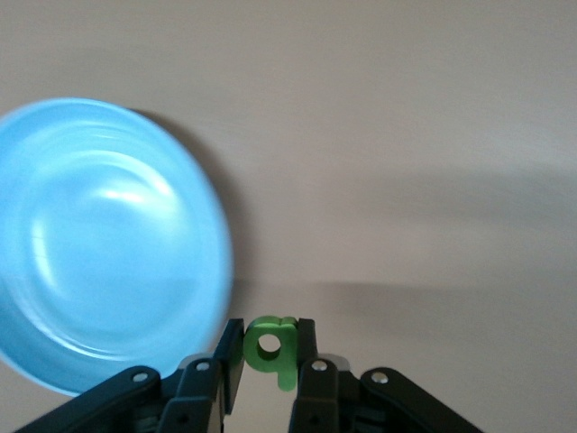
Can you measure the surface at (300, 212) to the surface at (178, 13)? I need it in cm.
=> 15.0
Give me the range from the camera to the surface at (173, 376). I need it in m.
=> 0.121
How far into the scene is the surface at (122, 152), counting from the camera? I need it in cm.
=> 23.1
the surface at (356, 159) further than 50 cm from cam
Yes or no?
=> no
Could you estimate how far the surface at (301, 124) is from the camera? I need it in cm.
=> 22.0
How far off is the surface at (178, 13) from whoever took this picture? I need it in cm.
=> 22.3
